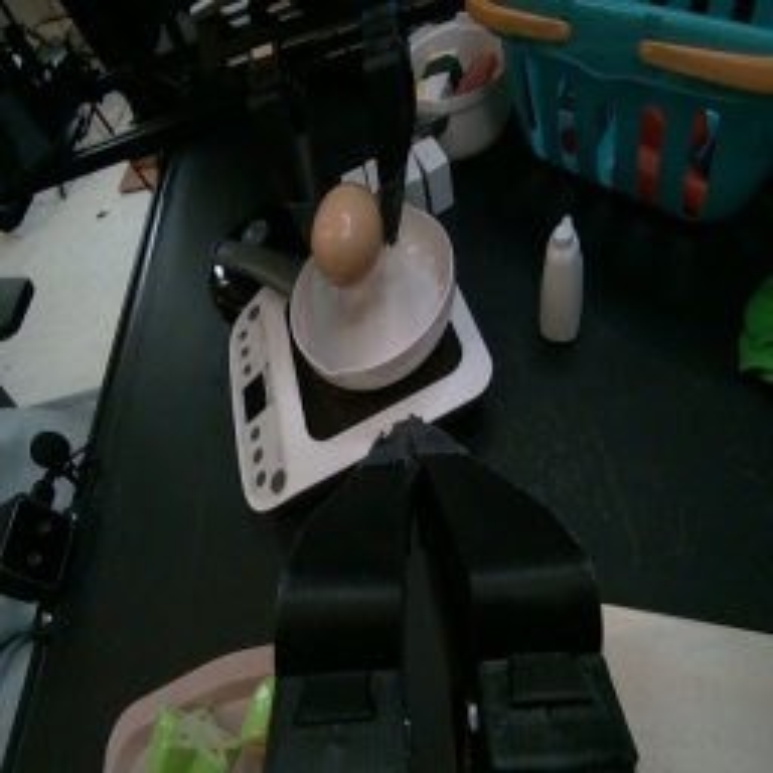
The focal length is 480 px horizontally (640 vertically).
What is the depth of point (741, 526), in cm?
25.2
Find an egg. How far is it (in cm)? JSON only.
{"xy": [348, 230], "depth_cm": 25.6}
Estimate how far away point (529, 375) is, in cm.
32.3
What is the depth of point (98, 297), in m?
1.52
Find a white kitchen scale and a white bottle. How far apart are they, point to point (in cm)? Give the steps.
White kitchen scale: at (282, 448), depth ≈ 30.8 cm
White bottle: at (563, 273), depth ≈ 29.5 cm
Difference in the image plane ≈ 19.6 cm
Depth difference = 30.8 - 29.5 = 1.3 cm
Straight-line distance = √(difference in the image plane² + depth difference²) = √(19.6² + 1.3²) = 19.6 cm
